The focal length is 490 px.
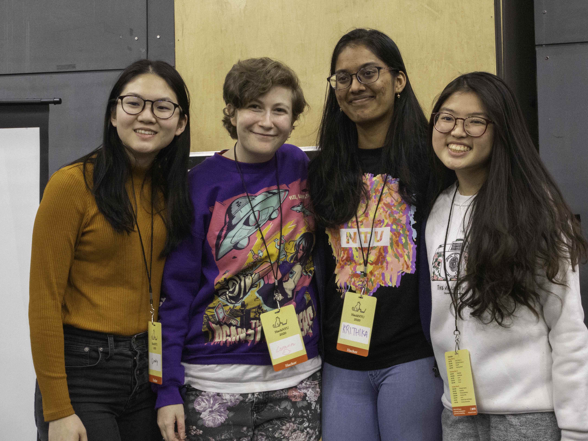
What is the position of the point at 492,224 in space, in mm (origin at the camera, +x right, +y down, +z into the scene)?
(505, 11, 1231)

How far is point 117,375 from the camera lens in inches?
53.2

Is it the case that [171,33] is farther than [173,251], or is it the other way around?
[171,33]

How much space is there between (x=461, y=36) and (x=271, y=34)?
0.91 m

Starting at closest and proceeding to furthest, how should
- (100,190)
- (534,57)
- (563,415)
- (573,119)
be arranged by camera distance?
(563,415) < (100,190) < (573,119) < (534,57)

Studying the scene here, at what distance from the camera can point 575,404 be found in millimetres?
1129

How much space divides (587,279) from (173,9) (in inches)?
95.5

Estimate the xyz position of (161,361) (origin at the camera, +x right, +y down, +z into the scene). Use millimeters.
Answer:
(-378, 401, 1396)

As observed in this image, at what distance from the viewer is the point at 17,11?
2.62 metres

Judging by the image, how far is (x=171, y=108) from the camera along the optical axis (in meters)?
1.49

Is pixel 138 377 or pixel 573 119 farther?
pixel 573 119

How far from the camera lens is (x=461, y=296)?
1.26 metres

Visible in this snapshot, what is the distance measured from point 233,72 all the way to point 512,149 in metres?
0.85

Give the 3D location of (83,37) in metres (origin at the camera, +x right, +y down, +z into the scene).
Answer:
(-1.11, -0.96, 2.58)

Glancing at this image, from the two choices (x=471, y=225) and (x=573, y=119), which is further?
(x=573, y=119)

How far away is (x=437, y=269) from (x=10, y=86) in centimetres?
245

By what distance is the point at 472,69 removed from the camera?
89.8 inches

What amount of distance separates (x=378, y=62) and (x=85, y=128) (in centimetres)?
170

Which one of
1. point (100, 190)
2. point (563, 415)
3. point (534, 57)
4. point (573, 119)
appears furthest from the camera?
point (534, 57)

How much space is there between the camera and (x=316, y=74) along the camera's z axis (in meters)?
2.39

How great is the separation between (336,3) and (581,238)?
5.56 ft

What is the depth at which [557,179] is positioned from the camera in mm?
2326

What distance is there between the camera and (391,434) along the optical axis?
1.39 m
